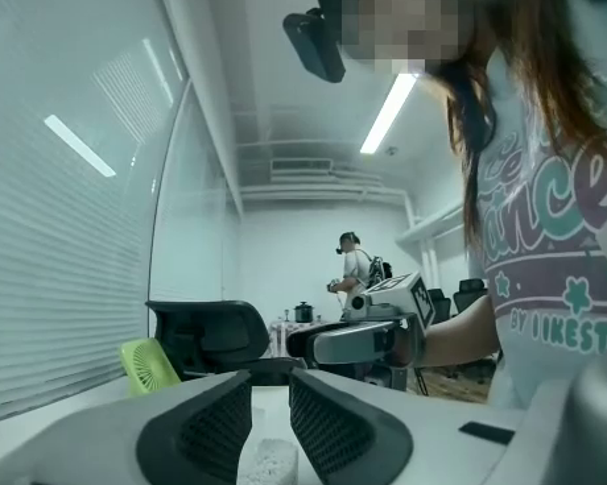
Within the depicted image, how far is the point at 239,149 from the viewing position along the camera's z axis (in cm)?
278.3

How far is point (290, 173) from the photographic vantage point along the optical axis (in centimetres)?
293.7

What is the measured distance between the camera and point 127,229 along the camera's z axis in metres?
0.490

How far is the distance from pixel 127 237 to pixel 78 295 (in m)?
0.261

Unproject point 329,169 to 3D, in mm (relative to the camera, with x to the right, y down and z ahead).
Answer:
(389, -1067, 2932)

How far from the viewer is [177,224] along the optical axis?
860 mm

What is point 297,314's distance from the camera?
2449 mm

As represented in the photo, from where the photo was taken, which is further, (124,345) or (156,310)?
(156,310)

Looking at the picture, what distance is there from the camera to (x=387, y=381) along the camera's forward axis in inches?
7.82

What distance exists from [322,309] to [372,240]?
54.60 inches

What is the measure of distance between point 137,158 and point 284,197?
2.624 m

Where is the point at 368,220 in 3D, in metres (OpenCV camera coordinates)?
(1.094, -0.373, 3.402)

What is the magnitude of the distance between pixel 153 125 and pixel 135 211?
40.7 centimetres

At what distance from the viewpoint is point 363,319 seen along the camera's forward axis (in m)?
0.247

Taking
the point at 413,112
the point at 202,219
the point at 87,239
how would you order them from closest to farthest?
1. the point at 87,239
2. the point at 202,219
3. the point at 413,112

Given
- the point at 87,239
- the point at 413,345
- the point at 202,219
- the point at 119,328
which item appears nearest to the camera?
the point at 413,345

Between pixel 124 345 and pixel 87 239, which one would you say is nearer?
pixel 124 345

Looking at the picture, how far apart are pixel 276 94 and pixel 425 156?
92.56 inches

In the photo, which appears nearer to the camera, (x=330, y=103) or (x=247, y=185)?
(x=330, y=103)

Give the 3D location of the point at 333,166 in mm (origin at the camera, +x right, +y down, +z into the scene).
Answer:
(474, -1170, 3100)

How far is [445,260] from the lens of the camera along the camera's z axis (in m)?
2.841

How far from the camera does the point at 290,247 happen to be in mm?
3059

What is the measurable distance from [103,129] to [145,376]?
659 mm
